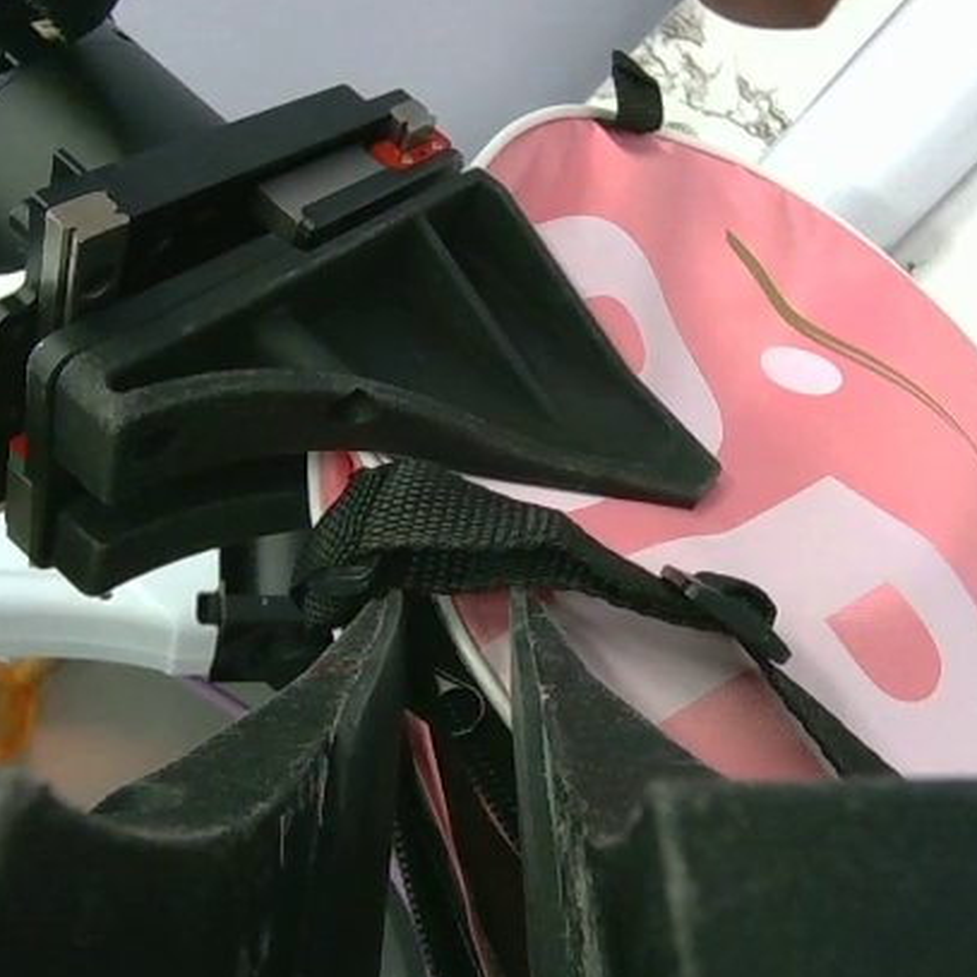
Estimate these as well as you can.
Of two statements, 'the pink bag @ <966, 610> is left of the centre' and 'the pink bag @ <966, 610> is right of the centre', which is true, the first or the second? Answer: the second
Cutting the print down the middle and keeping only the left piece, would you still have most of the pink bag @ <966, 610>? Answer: no
